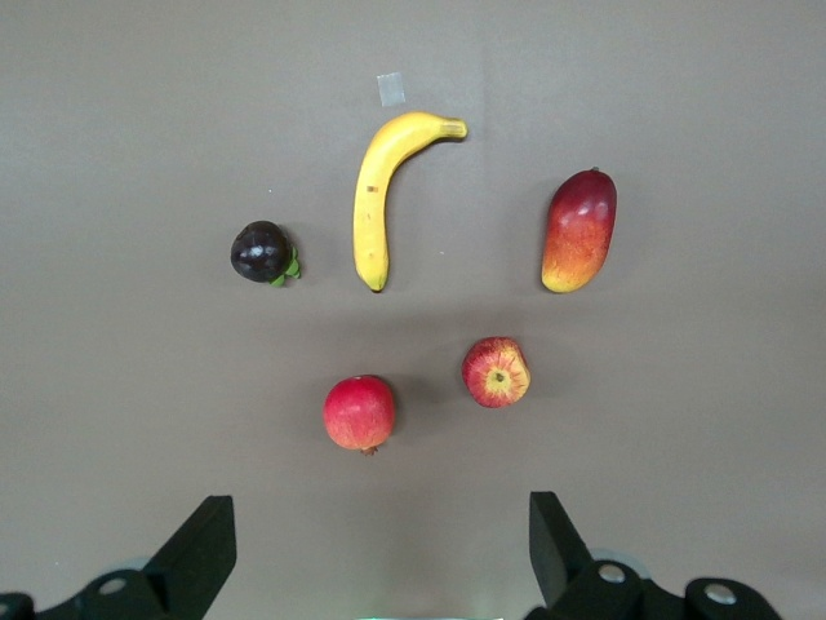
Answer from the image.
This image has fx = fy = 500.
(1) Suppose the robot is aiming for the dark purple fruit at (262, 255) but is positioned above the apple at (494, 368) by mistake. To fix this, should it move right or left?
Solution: left
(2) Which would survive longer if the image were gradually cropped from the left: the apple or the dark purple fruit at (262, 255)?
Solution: the apple
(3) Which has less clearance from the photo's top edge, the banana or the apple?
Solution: the banana
